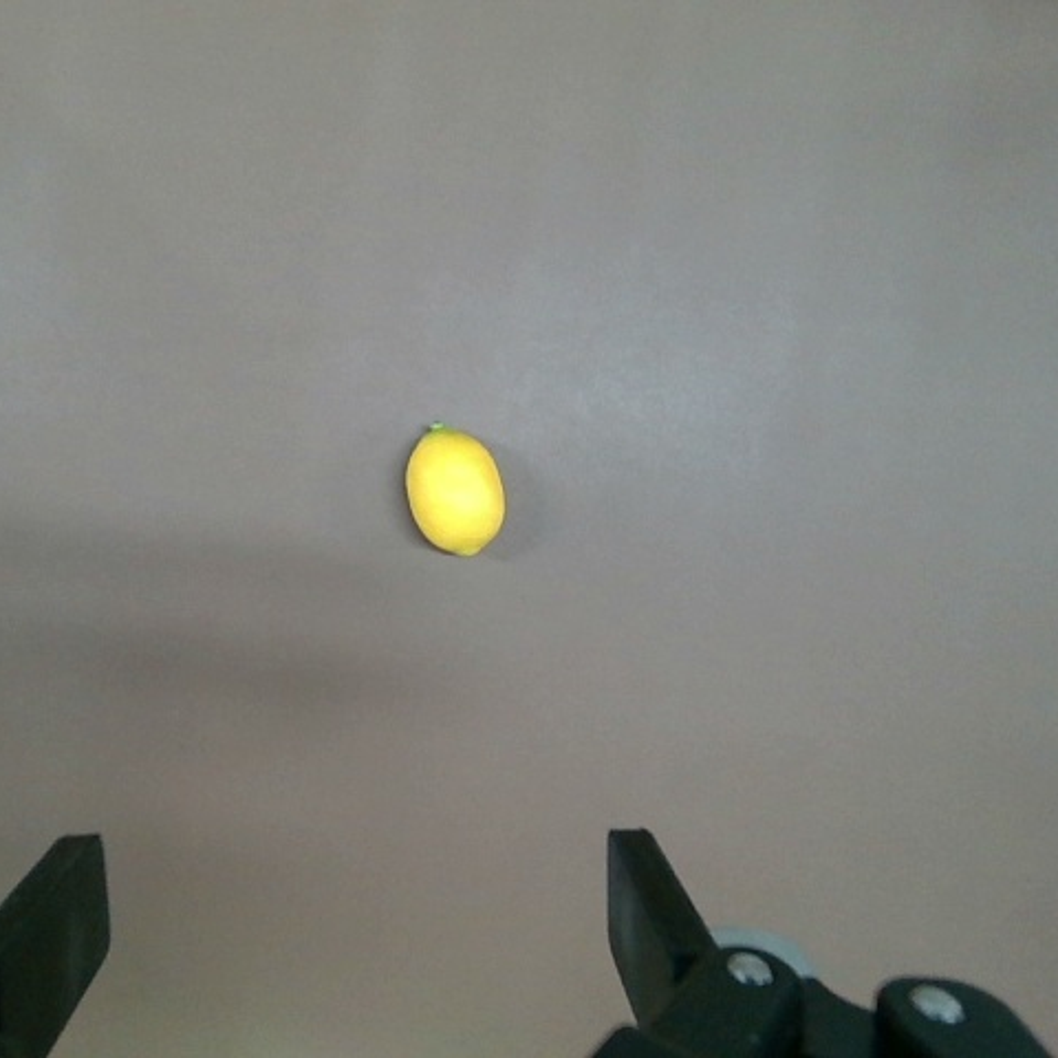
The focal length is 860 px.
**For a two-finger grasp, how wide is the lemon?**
66 millimetres.

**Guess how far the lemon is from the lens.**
569 millimetres.

